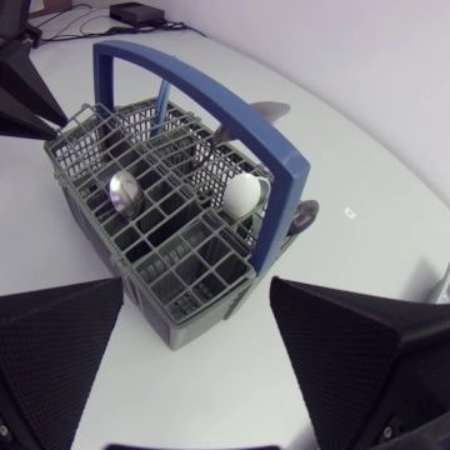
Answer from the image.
Question: If the white spoon seen at (243,194) marks the destination, how far should the metal spoon seen at (124,190) travel left/right, up/down and forward/back as the camera sees it?
Answer: 8.3cm to the right, then 0.2cm down, then 1.2cm forward

Question: In relation to the blue handle, is the metal spoon seen at (124,190) right or left in the image?
Answer: left

Question: To end up at the white spoon seen at (243,194), does the blue handle have to move farther from the camera or closer to it?
Answer: farther

Question: Considering only the vertical axis of the image, is the white spoon seen at (243,194) down or up from the blue handle?
Answer: down

